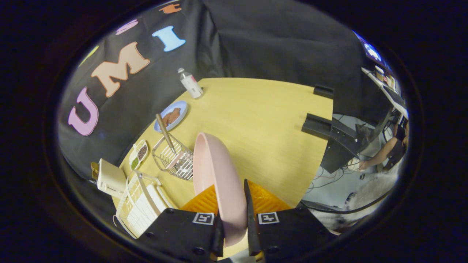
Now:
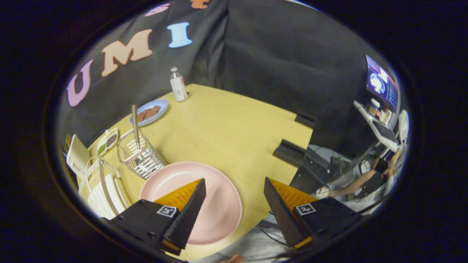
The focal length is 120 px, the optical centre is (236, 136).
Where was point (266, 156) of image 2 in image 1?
[296, 133]
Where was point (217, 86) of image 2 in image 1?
[227, 75]
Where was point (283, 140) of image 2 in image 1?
[308, 114]
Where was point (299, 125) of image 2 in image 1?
[319, 97]
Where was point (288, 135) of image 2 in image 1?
[311, 109]
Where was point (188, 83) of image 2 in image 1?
[199, 78]
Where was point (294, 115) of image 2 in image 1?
[312, 88]
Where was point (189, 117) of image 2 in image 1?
[212, 111]
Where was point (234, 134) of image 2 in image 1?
[260, 117]
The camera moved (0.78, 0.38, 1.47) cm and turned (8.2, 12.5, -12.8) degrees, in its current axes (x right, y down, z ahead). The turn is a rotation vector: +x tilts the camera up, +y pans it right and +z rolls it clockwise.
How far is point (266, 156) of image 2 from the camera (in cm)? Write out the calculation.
Match in image 1: (296, 133)
Lens distortion: too large to triangulate
Estimated depth ≈ 28.1 cm
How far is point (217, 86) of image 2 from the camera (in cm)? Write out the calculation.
Match in image 1: (227, 75)
Lens distortion: too large to triangulate
Estimated depth ≈ 103.3 cm
